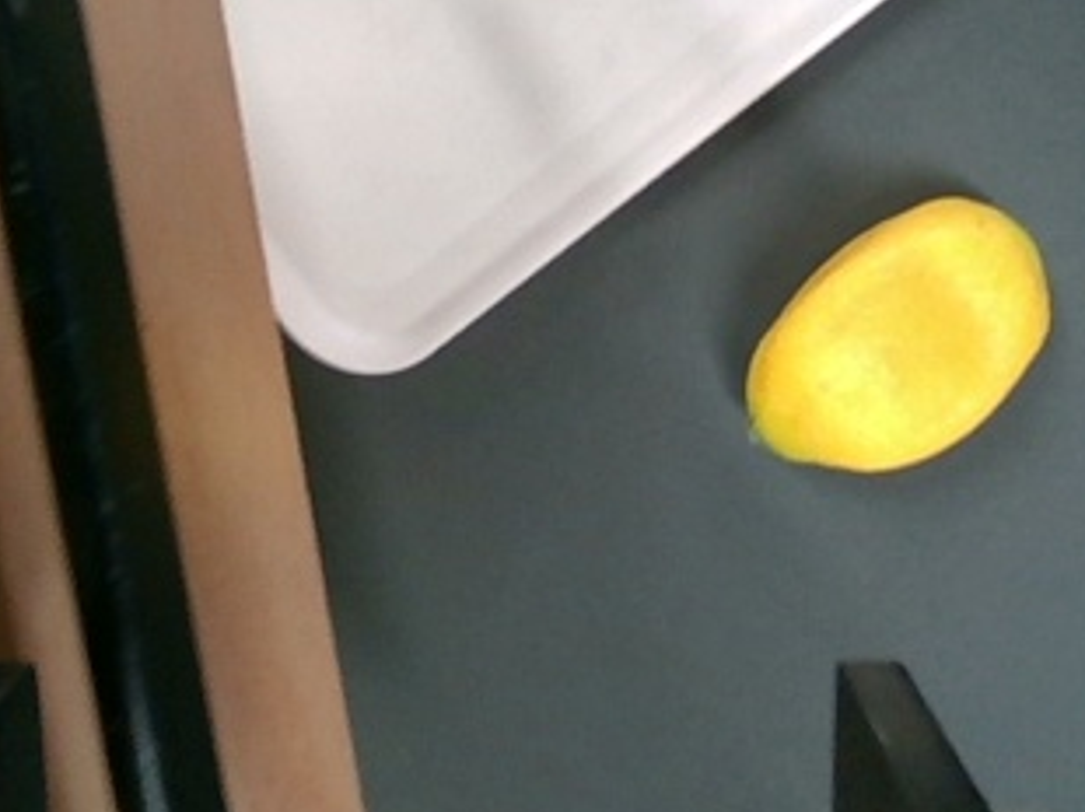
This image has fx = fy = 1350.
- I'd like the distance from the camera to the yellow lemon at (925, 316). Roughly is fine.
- 33cm.
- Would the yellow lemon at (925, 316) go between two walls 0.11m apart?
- Yes.
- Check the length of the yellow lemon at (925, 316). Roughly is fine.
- 8cm.
